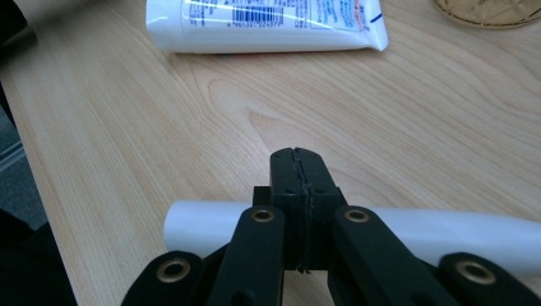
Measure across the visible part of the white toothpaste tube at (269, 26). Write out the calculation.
Real span ≈ 15.4 cm
Edge pixels: (147, 26), (384, 26)
Span in the image = 384 - 147 = 237 px
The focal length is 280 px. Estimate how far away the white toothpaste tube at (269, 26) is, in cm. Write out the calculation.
Depth = focal length * real span / span in the image = 280 * 15.4 / 237 = 18.2 cm
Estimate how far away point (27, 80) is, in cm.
22.8
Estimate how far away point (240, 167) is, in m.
0.152
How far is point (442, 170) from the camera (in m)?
0.132
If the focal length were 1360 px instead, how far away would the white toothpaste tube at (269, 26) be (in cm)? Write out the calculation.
Depth = focal length * real span / span in the image = 1360 * 15.4 / 237 = 88.4 cm
